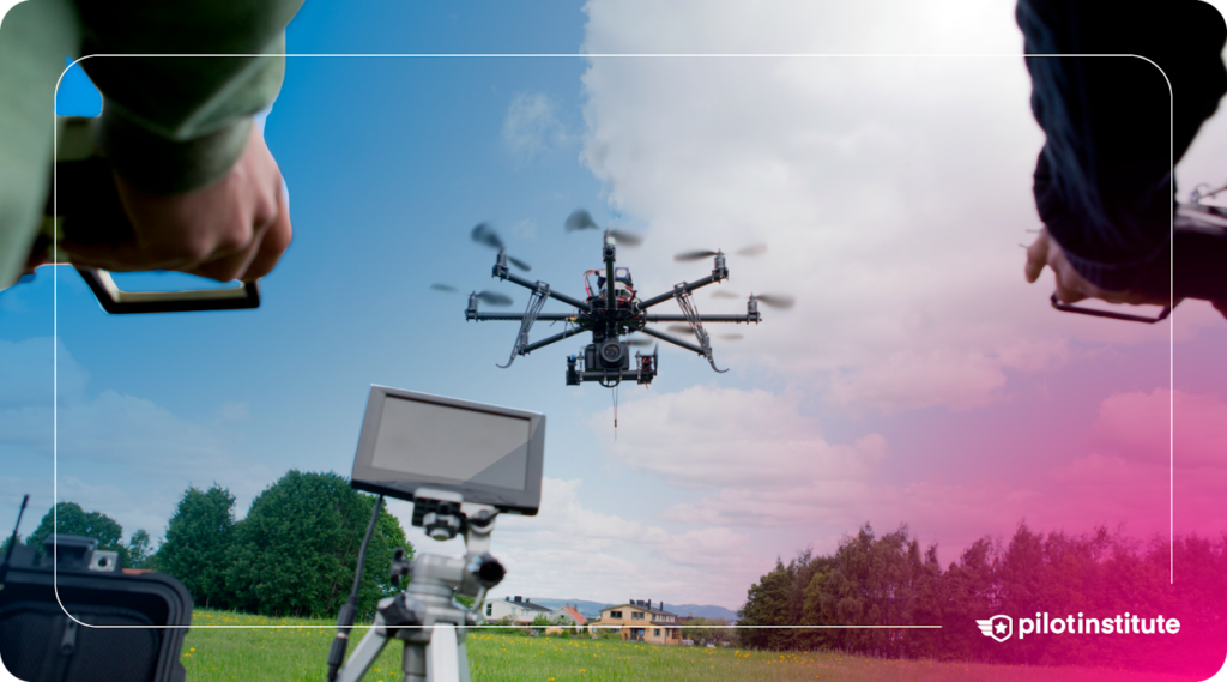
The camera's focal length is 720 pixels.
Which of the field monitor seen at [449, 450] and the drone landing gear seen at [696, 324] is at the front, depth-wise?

The field monitor.

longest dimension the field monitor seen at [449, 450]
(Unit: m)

Looks like 0.18 m.

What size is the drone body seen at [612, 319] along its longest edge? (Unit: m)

Somewhere around 1.05 m.

